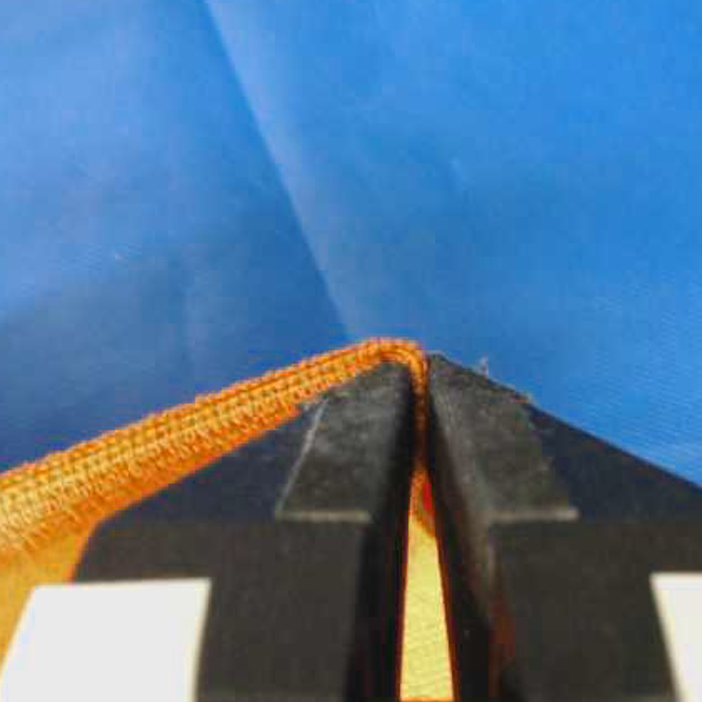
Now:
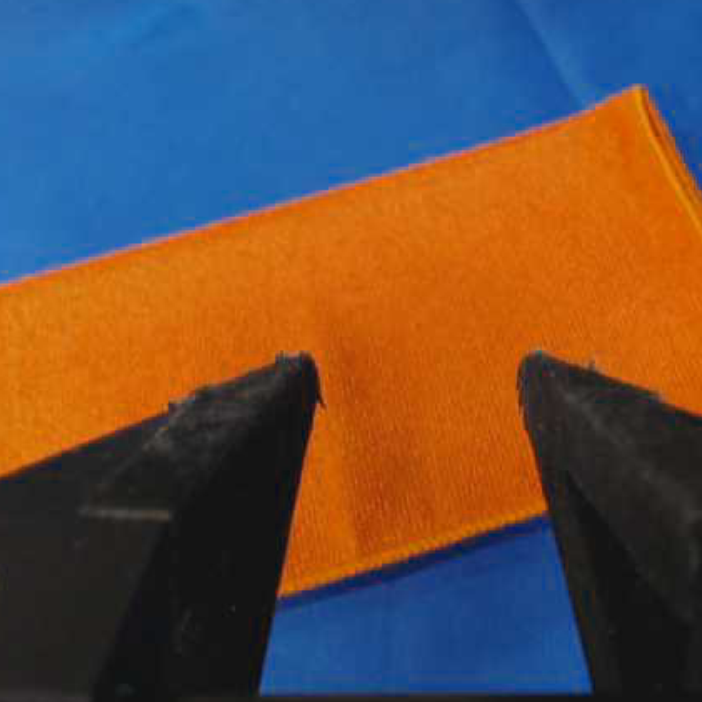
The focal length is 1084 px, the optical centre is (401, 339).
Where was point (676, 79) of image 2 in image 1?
[419, 121]
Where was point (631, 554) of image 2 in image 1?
on the gripper
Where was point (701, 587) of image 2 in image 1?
on the gripper
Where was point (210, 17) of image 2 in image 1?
out of view
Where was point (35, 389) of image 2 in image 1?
out of view
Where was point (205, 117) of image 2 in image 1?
out of view
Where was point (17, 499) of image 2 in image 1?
on the gripper
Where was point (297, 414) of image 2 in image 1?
on the gripper
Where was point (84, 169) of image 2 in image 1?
out of view
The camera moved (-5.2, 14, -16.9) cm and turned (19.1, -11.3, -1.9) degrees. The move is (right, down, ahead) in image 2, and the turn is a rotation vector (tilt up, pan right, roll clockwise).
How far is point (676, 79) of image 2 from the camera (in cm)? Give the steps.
Same point in image 1: (419, 121)
Lens distortion: small
With the camera's turn undone = (419, 121) rotated by (-19.1, 11.3, 1.9) degrees = (638, 491)
Shift in y = 491 - 79 = 412 px
Pixels from centre = 491 - 339 = 152 px
Depth = (focal length * move down - pixels from centre * move ahead) / shift = (1084 * 14 - 152 * (-16.9)) / 412 = (15176 - (-2568.8)) / 412 = 17744.8 / 412 = 43.1 cm
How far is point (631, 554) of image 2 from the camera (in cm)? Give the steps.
Same point in image 1: it moves with the camera, so can't triangulate
Estimated depth ~ 10.6 cm
